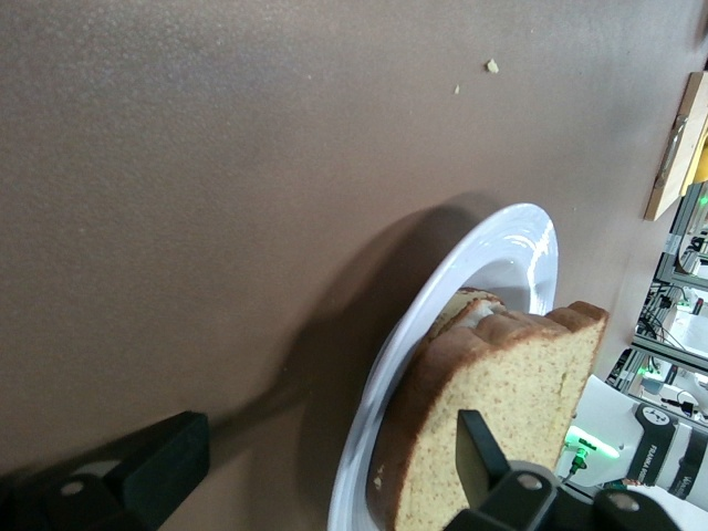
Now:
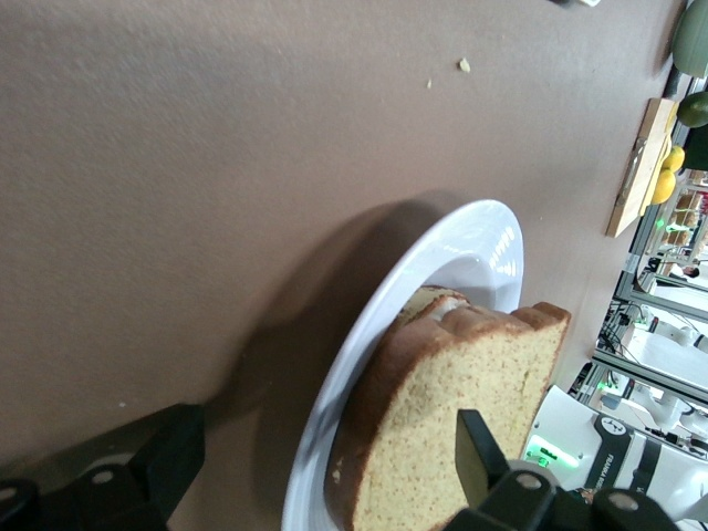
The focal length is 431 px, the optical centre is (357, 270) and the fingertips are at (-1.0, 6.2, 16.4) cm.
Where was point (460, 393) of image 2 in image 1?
[497, 399]
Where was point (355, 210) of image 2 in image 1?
[388, 221]
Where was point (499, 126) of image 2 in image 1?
[530, 122]
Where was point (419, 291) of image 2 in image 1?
[454, 296]
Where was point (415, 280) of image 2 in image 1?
[451, 287]
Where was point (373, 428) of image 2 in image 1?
[412, 438]
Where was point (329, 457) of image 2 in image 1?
[370, 464]
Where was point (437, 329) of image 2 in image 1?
[473, 338]
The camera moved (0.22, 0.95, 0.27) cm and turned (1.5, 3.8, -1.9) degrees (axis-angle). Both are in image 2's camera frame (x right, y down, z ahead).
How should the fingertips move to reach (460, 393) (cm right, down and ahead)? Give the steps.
In image 1: (497, 399)
Lens distortion: small
With the camera's turn undone = (497, 399) rotated by (-1.5, -3.8, 1.9) degrees = (463, 413)
Parallax in y = 413 - 393 = 20 px
Pixels from centre = 413 - 270 = 143 px
Depth = (focal length * move down - pixels from centre * move ahead) / parallax = (431 * 0.95 - 143 * 0.27) / 20 = (409.45 - 38.61) / 20 = 370.84 / 20 = 18.5 cm
Right of the camera = (x - centre x) * depth / focal length = (460 - 357) * 18.5 / 431 = 4.4 cm
Down from the camera = (y - centre y) * depth / focal length = (393 - 270) * 18.5 / 431 = 5.3 cm
Offset = (right, down, depth) - fingertips = (4.4, 5.3, 18.5) - (-1.0, 6.2, 16.4) = (5.4, -0.9, 2.1) cm
Would the fingertips close on that exact spot? no
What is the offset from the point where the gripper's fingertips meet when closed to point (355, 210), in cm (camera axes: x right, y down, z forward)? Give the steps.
In image 1: (388, 221)
Lens distortion: small
With the camera's turn undone = (388, 221) rotated by (-1.5, -3.8, 1.9) degrees = (361, 233)
Parallax in y = 233 - 210 = 23 px
Pixels from centre = 233 - 270 = -37 px
Depth = (focal length * move down - pixels from centre * move ahead) / parallax = (431 * 0.95 - (-37) * 0.27) / 23 = (409.45 - (-9.99)) / 23 = 419.44 / 23 = 18.2 cm
Right of the camera = (x - centre x) * depth / focal length = (355 - 357) * 18.2 / 431 = -0.1 cm
Down from the camera = (y - centre y) * depth / focal length = (210 - 270) * 18.2 / 431 = -2.5 cm
Offset = (right, down, depth) - fingertips = (-0.1, -2.5, 18.2) - (-1.0, 6.2, 16.4) = (0.9, -8.7, 1.8) cm
Would the fingertips close on that exact spot? no
